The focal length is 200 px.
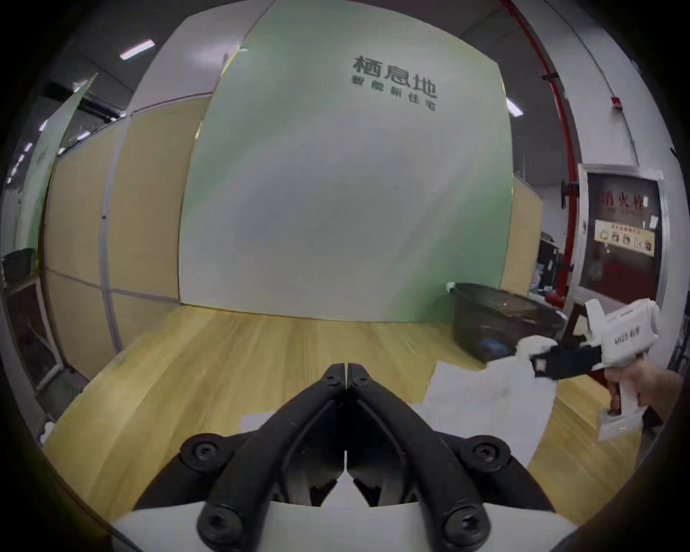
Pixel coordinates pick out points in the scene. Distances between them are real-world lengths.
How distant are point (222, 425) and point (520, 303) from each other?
33.77 inches

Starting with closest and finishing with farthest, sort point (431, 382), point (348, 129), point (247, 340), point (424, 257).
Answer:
point (431, 382) → point (247, 340) → point (348, 129) → point (424, 257)

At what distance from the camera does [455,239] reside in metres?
0.590

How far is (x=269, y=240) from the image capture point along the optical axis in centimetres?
50.0

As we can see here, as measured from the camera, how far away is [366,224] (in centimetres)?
53.6

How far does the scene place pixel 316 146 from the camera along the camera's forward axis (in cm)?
46.9

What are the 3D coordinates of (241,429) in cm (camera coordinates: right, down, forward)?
(-13.3, 19.7, 19.2)

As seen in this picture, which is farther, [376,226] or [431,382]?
[376,226]

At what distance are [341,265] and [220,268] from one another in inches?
13.13

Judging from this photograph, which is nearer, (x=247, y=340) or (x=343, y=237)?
(x=247, y=340)

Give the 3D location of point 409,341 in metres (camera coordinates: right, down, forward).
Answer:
(0.168, 0.169, 0.502)

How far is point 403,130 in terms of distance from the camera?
0.496m

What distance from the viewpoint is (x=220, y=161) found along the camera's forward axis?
0.429m

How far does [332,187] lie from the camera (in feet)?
1.641

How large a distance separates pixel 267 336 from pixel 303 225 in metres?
0.288

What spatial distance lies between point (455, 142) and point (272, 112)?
58.0 cm

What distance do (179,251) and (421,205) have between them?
0.715 m

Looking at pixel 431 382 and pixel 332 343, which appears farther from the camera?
pixel 332 343

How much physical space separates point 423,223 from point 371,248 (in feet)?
0.594

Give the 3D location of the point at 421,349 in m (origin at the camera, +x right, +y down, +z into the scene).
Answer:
(0.190, 0.181, 0.468)

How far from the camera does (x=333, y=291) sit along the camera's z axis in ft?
1.829

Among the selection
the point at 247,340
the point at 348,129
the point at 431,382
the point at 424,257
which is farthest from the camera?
the point at 424,257

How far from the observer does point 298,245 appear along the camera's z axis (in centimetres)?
51.7
